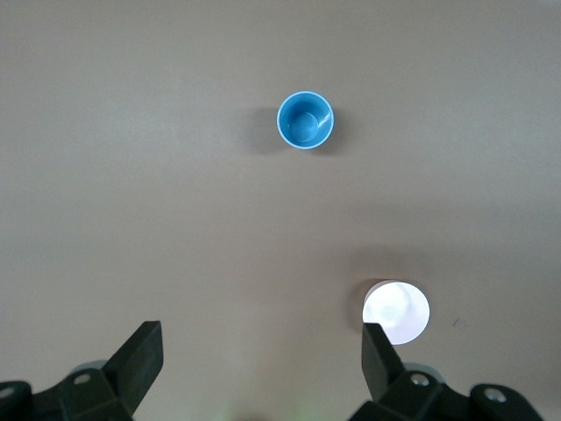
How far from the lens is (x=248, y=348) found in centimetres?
66.8

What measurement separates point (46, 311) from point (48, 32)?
51.8cm

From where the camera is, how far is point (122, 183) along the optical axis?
0.624m

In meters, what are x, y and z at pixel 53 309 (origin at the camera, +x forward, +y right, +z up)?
(0.666, -0.455, -0.188)

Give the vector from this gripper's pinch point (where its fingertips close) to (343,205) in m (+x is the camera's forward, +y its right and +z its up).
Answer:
(0.456, 0.119, 0.078)

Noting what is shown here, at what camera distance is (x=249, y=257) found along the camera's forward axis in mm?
639

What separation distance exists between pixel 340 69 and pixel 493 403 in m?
0.578

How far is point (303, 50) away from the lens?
58.0cm

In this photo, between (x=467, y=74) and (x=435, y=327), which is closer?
(x=467, y=74)

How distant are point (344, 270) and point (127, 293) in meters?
0.422

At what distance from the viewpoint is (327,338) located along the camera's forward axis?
66.1 centimetres

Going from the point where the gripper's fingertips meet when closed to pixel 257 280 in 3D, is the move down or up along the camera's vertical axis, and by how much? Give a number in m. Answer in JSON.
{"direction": "down", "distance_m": 0.063}

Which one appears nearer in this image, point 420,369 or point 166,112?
point 166,112

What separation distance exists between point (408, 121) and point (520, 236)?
0.299 metres

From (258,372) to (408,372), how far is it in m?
0.628

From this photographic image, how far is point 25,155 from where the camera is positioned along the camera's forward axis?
620 millimetres

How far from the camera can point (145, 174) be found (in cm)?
62.0

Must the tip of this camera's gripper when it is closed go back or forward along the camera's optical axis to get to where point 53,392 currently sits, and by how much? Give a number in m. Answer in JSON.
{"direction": "back", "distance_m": 0.060}

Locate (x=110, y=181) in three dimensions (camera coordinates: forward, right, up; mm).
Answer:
(624, -318, 61)

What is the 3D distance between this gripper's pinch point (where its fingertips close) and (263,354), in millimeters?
550

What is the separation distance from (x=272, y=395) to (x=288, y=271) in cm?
26.3

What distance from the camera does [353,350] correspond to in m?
0.663

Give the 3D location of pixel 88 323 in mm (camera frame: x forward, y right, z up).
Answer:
(669, -386, -216)

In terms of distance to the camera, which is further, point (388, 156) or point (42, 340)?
point (42, 340)

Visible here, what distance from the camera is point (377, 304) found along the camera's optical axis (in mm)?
640
